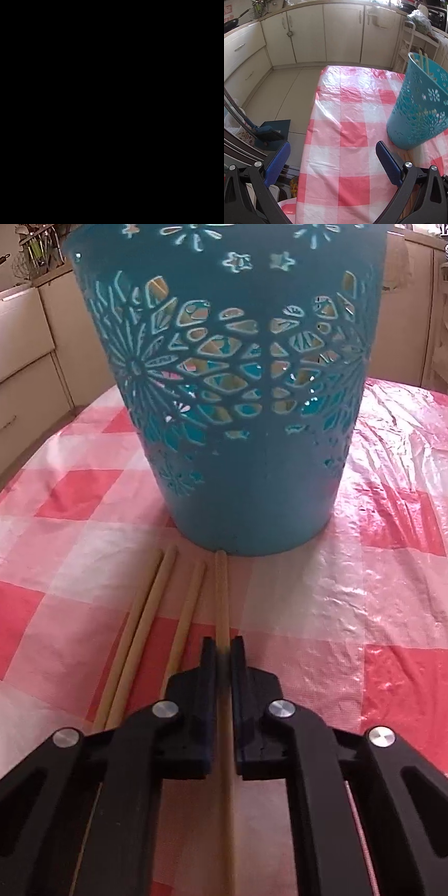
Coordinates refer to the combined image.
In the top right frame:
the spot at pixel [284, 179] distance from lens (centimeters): 48.9
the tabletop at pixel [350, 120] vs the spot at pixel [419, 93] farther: tabletop at pixel [350, 120]
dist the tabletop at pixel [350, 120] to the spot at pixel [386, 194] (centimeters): 17.1
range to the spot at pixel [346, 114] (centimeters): 23.7
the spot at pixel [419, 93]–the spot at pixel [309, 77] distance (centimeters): 106.3
